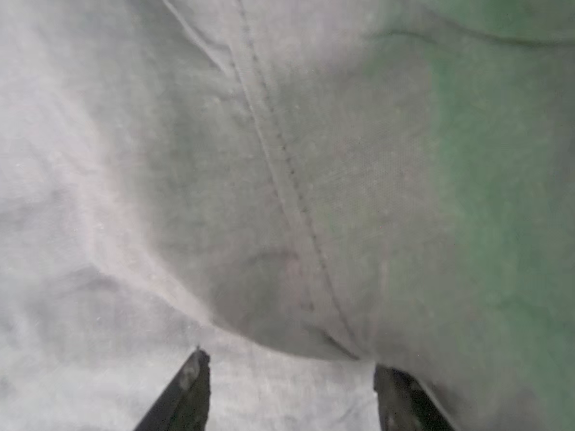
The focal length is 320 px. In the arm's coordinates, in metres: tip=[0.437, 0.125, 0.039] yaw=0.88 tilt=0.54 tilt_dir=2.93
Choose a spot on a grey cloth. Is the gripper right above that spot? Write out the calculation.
Grey cloth: at (279, 111)
Spot straight below the gripper: (300, 334)
Error right in the picture ≈ -0.003 m
Error up in the picture ≈ 0.071 m
Picture right, in the arm's axes = (cos(yaw), sin(yaw)) = (cos(0.88), sin(0.88)) = (0.637, 0.771)
Picture up, in the arm's axes = (-sin(yaw), cos(yaw)) = (-0.771, 0.637)
Move = error right × picture right + error up × picture up = -0.003 × (0.637, 0.771) + 0.071 × (-0.771, 0.637) = (-0.057, 0.043) m
New position = tip + move = (0.437, 0.125) + (-0.057, 0.043) = (0.380, 0.168) m
Distance to move = √((-0.057)² + 0.043²) = 0.071 m
Lined up (within 0.02 m)? 0.071 ≥ 0.02, so no
